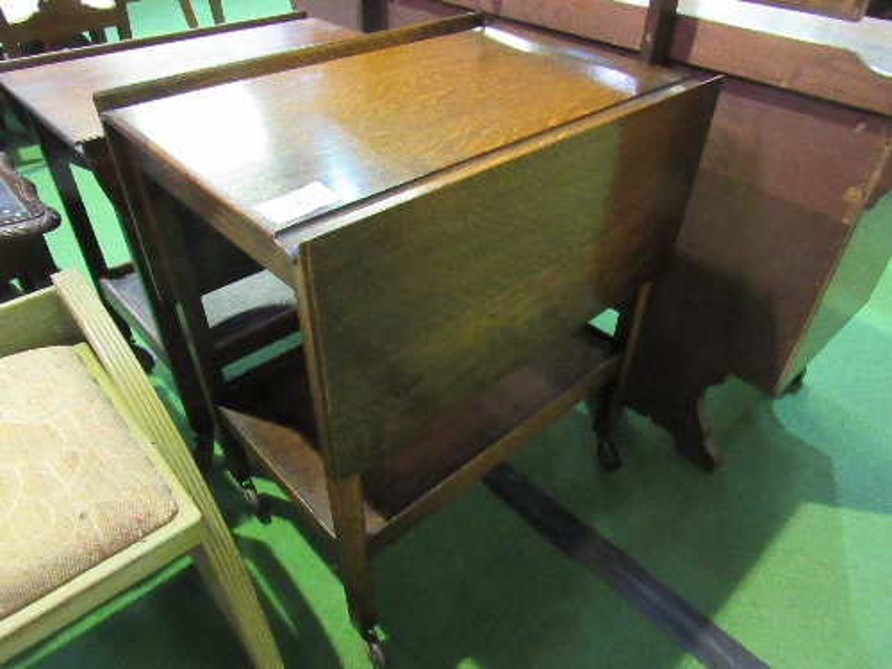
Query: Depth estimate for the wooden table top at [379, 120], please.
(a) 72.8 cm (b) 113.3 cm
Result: (b) 113.3 cm
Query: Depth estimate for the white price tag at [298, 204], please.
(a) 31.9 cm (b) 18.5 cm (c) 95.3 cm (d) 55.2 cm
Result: (c) 95.3 cm
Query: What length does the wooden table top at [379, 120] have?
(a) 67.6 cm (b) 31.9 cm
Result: (a) 67.6 cm
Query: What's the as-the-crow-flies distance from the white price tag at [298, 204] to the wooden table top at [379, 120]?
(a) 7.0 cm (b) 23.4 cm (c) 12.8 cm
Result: (b) 23.4 cm
